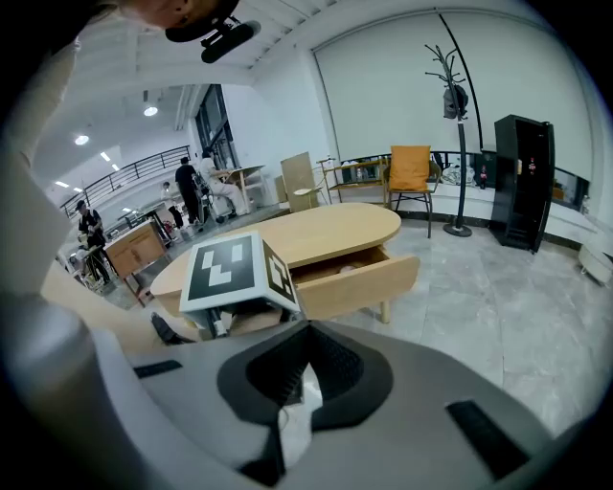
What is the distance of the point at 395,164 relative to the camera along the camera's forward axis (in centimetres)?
115.4

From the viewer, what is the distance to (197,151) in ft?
14.617

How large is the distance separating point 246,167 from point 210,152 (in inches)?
33.11

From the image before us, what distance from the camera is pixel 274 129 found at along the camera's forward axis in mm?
1941

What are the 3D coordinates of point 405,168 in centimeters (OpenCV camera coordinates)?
(89.6, -75.9, 109.9)

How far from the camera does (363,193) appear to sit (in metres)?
1.708

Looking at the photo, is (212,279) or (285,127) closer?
(212,279)

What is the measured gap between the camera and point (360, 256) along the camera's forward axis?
43.7 centimetres

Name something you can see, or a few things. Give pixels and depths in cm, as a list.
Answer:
- drawer (360, 282): 28.3 cm

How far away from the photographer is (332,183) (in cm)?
182.6

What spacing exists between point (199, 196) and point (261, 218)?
118.0 centimetres

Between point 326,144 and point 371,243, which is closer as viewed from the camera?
point 371,243

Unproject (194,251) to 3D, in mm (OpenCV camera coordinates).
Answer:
(-97, 1, 104)

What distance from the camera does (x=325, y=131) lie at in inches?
60.20

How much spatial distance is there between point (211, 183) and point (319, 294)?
2.667 metres

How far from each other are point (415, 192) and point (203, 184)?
112.40 inches

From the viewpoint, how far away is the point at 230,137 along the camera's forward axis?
3099 mm

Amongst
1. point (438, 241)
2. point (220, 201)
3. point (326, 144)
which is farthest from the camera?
point (220, 201)
